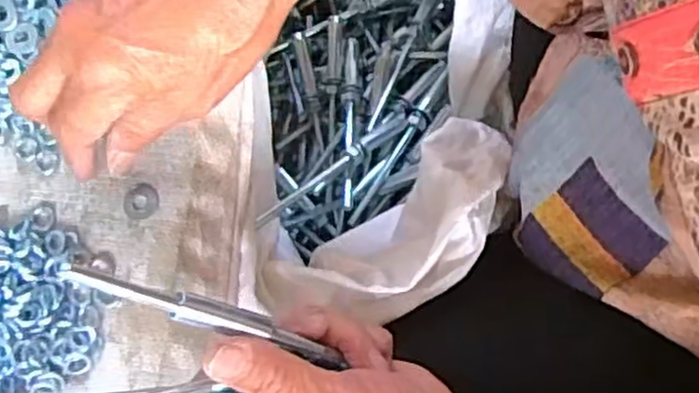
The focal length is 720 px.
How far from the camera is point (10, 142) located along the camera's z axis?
39.5 cm

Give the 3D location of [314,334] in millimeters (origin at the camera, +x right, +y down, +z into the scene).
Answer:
(-15, 60, 317)

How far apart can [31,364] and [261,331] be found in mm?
138

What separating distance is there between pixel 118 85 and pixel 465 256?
19.2 cm

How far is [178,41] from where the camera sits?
0.978 feet

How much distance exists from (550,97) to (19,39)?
28.6 cm

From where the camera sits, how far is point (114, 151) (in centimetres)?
34.3

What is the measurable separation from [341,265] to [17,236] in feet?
0.556

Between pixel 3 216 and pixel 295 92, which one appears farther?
pixel 295 92

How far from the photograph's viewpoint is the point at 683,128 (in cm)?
24.6

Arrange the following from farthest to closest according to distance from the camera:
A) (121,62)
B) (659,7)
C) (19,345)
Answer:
1. (19,345)
2. (121,62)
3. (659,7)

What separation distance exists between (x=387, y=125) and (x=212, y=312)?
262mm

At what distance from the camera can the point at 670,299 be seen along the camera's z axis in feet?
1.079

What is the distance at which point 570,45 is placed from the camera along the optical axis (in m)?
0.366

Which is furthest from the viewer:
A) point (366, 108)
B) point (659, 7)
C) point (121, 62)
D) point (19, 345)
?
point (366, 108)

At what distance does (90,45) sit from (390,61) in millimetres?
291

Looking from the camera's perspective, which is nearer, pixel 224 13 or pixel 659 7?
pixel 659 7

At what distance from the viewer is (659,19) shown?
0.793 feet

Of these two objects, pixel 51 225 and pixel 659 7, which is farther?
pixel 51 225

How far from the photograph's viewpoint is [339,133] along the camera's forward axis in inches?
21.35

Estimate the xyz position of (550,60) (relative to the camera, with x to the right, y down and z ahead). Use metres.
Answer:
(0.106, -0.072, 0.382)

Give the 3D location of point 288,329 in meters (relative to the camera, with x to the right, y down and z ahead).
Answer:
(-0.027, 0.058, 0.314)

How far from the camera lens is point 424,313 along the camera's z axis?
14.59 inches
